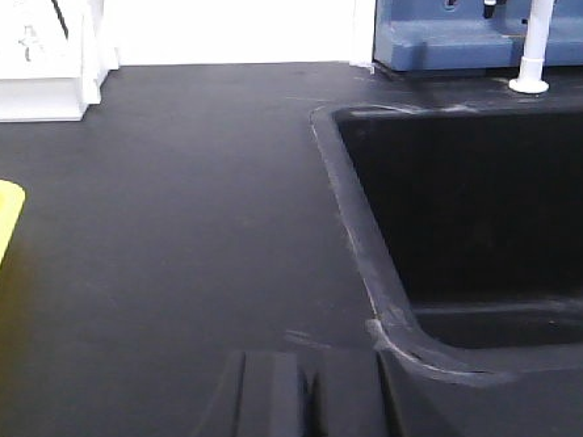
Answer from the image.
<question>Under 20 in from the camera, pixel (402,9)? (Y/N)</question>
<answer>N</answer>
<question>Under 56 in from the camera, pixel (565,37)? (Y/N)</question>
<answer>Y</answer>
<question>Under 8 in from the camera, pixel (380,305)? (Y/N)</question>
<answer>N</answer>
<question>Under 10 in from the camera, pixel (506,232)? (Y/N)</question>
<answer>N</answer>
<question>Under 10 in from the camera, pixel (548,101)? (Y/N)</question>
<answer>N</answer>
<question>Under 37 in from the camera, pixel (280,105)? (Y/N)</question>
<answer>Y</answer>
